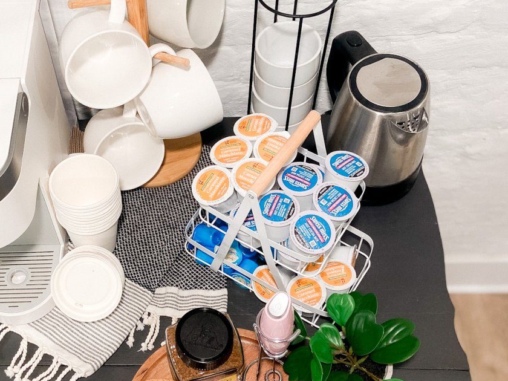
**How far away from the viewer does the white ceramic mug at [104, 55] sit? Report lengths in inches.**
Estimated at 40.4 in.

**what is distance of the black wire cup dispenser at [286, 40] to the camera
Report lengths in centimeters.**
110.3 cm.

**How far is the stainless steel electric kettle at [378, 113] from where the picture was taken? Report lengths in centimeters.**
102.5 cm, roughly.

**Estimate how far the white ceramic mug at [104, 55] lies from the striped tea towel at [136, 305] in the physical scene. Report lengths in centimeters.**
Somewhere around 29.3 cm.

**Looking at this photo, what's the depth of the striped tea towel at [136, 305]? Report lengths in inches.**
Its depth is about 41.4 in.

